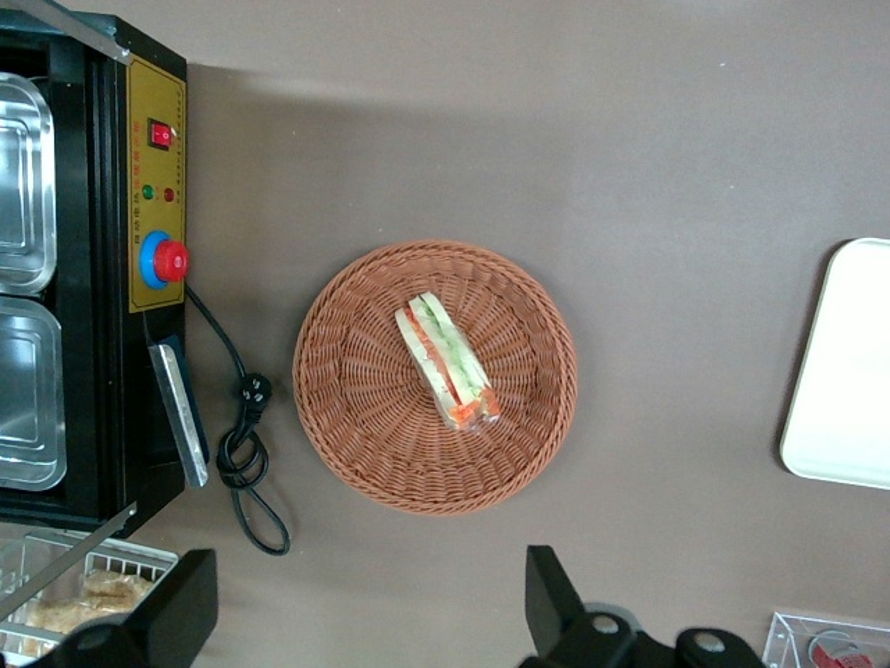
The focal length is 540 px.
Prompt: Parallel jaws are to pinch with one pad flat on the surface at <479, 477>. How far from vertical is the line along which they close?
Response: about 53°

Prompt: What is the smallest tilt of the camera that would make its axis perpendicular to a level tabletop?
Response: about 11°

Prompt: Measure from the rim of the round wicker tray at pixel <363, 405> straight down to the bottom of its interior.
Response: about 4.5 cm

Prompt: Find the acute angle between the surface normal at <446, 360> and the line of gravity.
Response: about 50°

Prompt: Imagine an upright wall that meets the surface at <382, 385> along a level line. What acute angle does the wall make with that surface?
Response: about 87°

